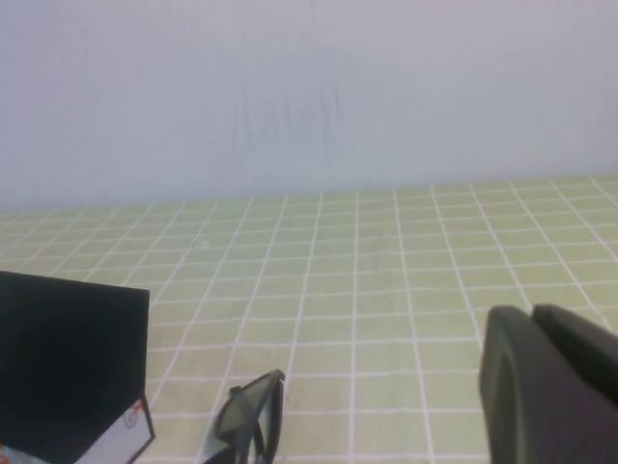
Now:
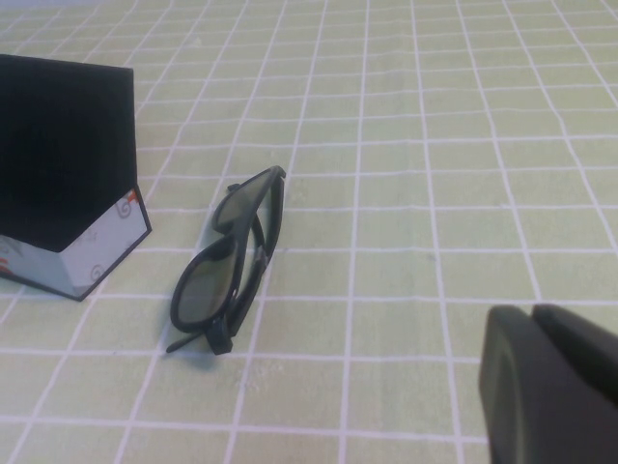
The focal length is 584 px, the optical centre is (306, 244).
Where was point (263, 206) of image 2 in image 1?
[264, 410]
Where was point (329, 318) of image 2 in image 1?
out of view
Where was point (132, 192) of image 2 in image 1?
[139, 402]
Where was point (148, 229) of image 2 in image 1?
[151, 436]
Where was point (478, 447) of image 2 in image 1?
out of view
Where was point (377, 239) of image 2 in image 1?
[373, 444]
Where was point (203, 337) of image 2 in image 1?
out of view
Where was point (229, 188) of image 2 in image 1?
[231, 390]
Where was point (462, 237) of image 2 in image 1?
[455, 441]
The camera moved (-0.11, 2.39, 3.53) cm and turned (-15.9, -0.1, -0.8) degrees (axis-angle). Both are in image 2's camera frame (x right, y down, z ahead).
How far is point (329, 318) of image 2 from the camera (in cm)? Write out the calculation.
Same point in image 1: out of view, so can't triangulate
Estimated depth ≈ 31.9 cm
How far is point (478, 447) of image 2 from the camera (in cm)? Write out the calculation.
Same point in image 1: out of view, so can't triangulate
Estimated depth ≈ 25.7 cm
